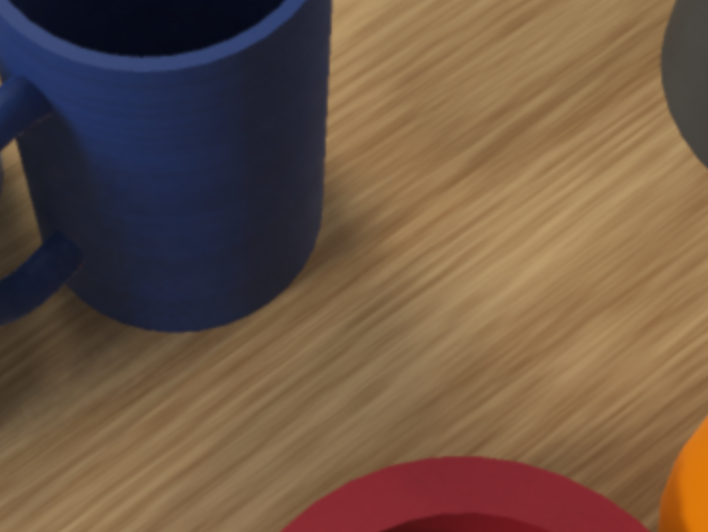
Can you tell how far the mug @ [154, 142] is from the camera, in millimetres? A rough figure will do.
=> Close to 333 millimetres.
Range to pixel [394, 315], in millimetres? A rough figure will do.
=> That's 416 millimetres.
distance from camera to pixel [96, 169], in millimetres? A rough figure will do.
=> Pixel [96, 169] sits about 346 millimetres away.
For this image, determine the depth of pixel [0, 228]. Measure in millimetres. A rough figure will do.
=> Somewhere near 422 millimetres.
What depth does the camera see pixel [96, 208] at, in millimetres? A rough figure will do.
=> 362 millimetres, roughly.
